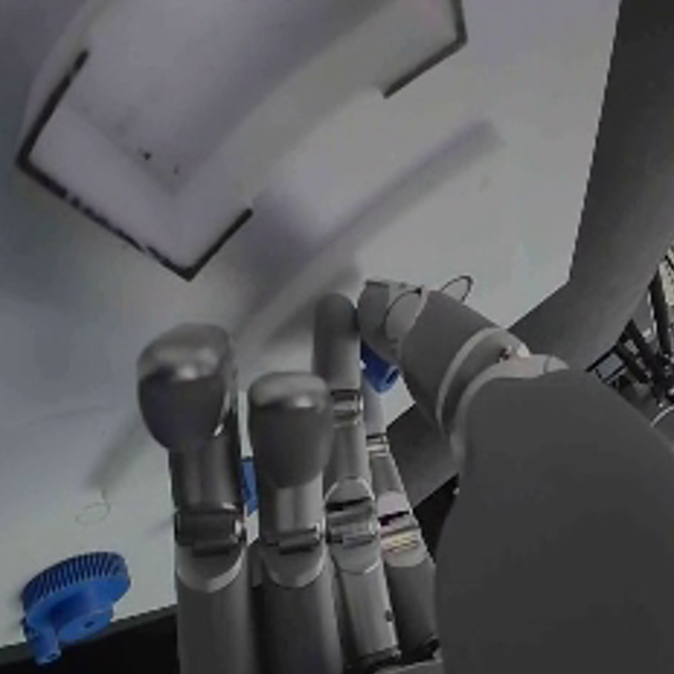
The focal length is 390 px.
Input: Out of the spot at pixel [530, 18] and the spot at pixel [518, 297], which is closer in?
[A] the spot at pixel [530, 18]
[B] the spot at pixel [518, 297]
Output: A
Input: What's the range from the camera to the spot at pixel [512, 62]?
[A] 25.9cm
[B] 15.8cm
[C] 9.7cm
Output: C
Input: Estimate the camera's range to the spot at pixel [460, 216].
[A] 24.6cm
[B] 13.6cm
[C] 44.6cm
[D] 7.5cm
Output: B
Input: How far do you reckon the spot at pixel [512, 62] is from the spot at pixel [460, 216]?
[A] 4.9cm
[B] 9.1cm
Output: A
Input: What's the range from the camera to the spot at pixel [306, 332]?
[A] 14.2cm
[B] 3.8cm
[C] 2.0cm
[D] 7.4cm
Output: A
